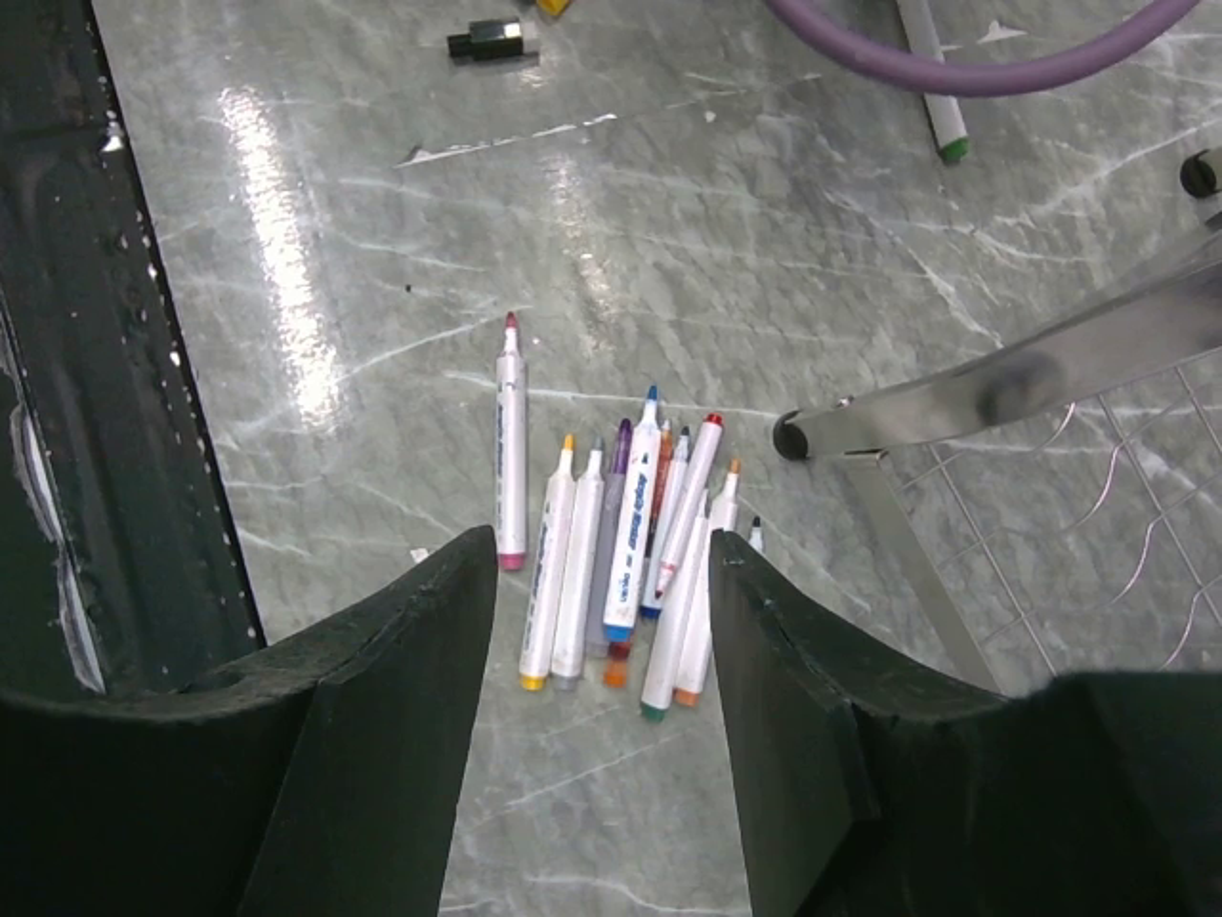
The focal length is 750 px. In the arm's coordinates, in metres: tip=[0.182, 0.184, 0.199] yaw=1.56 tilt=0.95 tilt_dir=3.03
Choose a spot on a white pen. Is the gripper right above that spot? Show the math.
White pen: at (558, 505)
Where the gripper would land: (562, 523)
Offset right in the picture ≈ -0.002 m
Offset up in the picture ≈ 0.008 m
Picture right, in the arm's axes = (cos(yaw), sin(yaw)) = (cos(1.56), sin(1.56)) = (0.011, 1.000)
Picture up, in the arm's axes = (-sin(yaw), cos(yaw)) = (-1.000, 0.011)
Move = offset right × picture right + offset up × picture up = -0.002 × (0.011, 1.000) + 0.008 × (-1.000, 0.011) = (-0.008, -0.002) m
Goal = tip + move = (0.182, 0.184) + (-0.008, -0.002) = (0.174, 0.182) m
Distance to move = √((-0.008)² + (-0.002)²) = 0.008 m
Lined up (within 0.02 m)? 0.008 < 0.02, so yes
